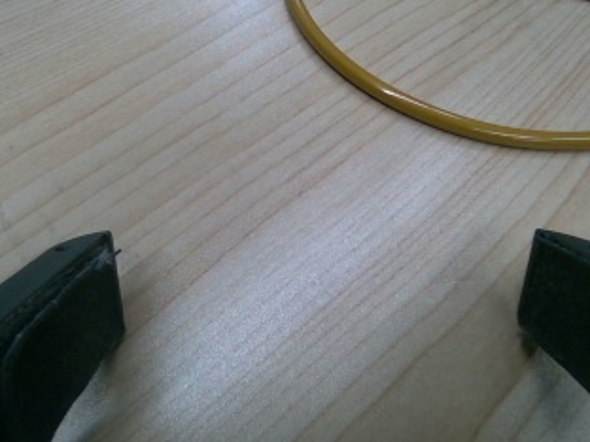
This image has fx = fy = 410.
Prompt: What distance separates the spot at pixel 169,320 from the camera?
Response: approximately 0.093 m

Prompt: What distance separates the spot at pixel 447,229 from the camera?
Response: approximately 0.107 m

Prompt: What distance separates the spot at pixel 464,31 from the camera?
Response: approximately 0.140 m

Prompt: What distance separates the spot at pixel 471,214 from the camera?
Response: approximately 0.109 m

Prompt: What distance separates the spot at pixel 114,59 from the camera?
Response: approximately 0.129 m

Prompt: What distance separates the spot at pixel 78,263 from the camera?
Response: approximately 0.067 m

